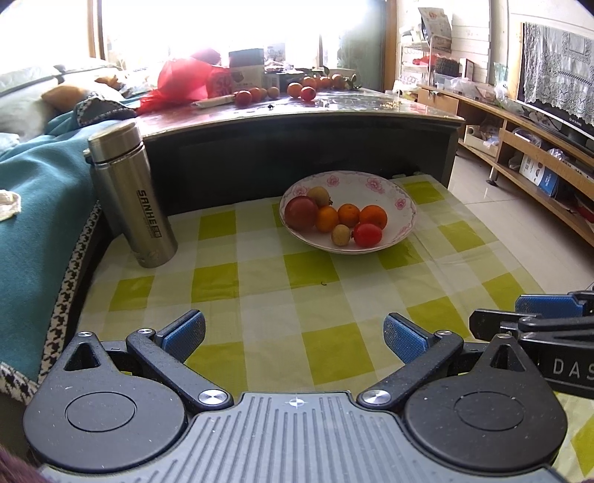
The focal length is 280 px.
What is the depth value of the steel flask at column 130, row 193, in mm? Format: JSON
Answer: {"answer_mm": 268}
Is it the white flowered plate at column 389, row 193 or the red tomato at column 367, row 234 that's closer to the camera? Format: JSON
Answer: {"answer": "red tomato"}
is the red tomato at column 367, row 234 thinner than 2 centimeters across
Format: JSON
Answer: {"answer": false}
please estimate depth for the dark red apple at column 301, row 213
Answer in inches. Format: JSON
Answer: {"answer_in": 12.8}
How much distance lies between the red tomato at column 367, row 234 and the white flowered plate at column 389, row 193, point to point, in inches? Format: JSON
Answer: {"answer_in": 4.4}
